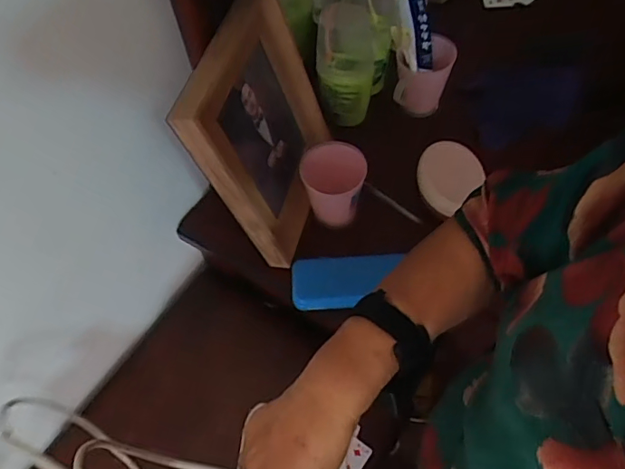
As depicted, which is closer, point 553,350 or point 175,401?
point 553,350

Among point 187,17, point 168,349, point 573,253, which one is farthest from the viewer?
point 168,349

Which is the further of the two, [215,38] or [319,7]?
[319,7]

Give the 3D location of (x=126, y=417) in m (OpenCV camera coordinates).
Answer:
(-0.324, 0.320, 0.896)

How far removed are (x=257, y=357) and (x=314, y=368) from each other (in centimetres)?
64.4

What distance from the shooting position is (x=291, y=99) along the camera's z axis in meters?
0.814

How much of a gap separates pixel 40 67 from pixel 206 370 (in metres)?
0.584

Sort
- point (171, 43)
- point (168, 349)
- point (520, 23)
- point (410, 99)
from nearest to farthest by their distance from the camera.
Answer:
point (171, 43) < point (410, 99) < point (168, 349) < point (520, 23)

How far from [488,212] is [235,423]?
0.754 metres

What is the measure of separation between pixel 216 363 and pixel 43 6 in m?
0.651

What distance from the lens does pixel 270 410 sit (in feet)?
1.381

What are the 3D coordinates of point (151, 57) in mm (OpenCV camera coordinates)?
(-214, -236, 691)

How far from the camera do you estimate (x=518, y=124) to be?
3.322 ft

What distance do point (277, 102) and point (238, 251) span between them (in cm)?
24.0

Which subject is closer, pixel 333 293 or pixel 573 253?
pixel 573 253

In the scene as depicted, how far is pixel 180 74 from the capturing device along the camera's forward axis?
2.330 ft

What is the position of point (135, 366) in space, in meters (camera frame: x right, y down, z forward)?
(-0.308, 0.229, 0.896)

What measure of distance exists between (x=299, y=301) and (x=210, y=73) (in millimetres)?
312

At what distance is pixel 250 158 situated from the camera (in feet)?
2.544

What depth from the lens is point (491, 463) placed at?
1.094 feet

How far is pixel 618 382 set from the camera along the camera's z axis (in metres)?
0.262

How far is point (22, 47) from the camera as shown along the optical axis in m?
0.729

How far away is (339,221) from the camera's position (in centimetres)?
76.7
